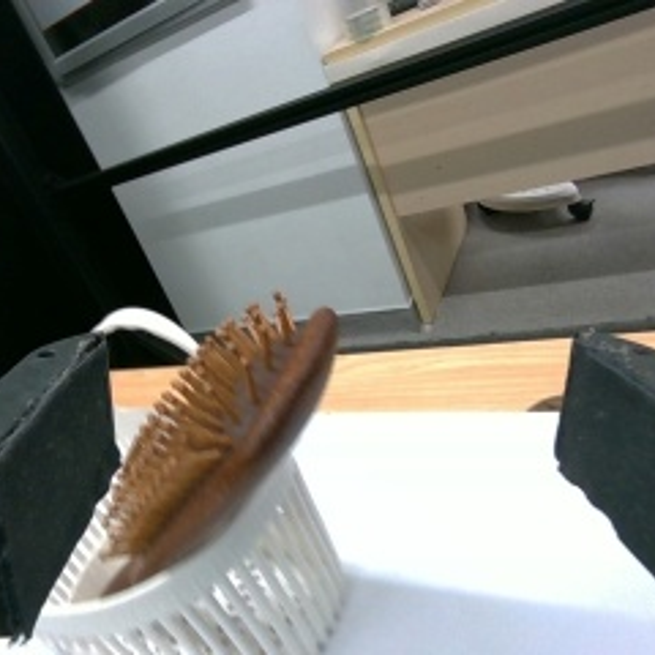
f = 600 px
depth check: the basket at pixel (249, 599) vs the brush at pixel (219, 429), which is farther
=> the basket
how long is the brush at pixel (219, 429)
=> 104 mm
